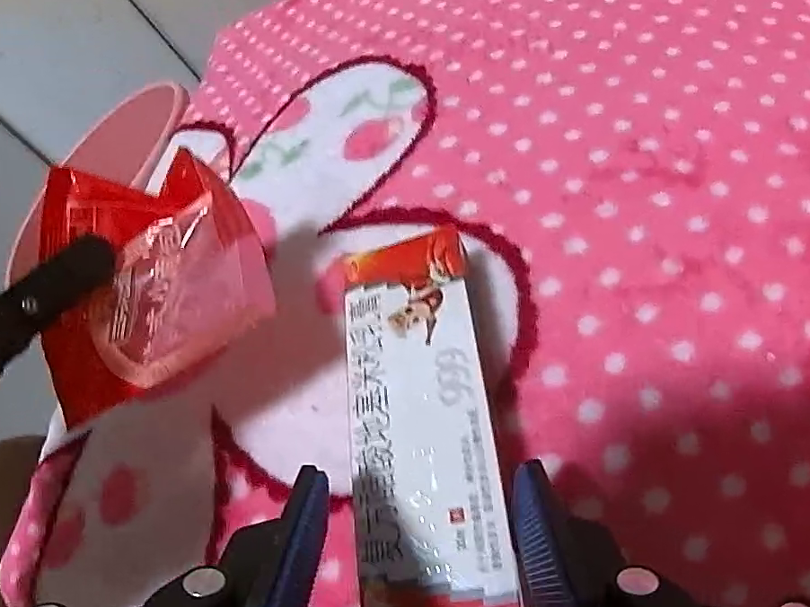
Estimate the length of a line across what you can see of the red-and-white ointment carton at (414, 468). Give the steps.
Actual size ≈ 3.3 cm
Opposite edges: (353, 478), (497, 457)
Apparent size = sqrt((497 - 353)^2 + (478 - 457)^2) = 146 px
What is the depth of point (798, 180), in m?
0.153
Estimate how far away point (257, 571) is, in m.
0.083
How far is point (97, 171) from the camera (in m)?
0.461
